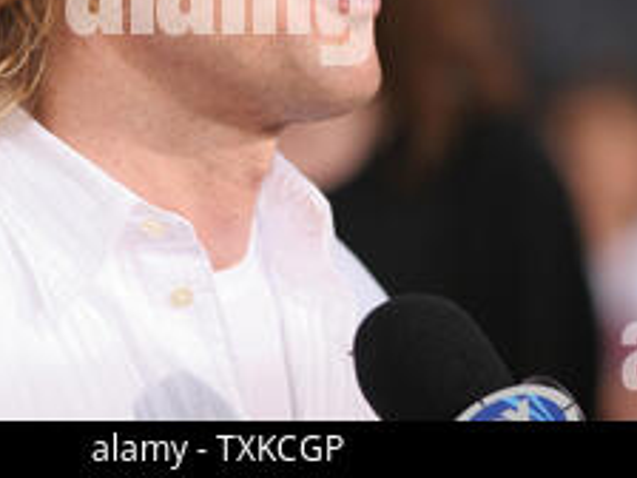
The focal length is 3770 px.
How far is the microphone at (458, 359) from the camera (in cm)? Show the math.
Opposite edges: (362, 395), (572, 395)
Actual size across the line of sight ≈ 17.8 cm
Apparent size = 572 - 362 = 210 px
Distance = focal length × actual size / apparent size = 3770 × 17.8 / 210 = 319.6 cm
